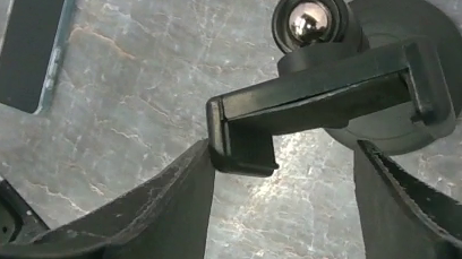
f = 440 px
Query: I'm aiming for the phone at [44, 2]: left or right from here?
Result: left
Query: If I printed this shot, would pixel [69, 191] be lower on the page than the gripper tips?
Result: yes
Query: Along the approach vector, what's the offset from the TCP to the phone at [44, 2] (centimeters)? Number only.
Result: 25.7
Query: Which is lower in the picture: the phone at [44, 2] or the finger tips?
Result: the finger tips
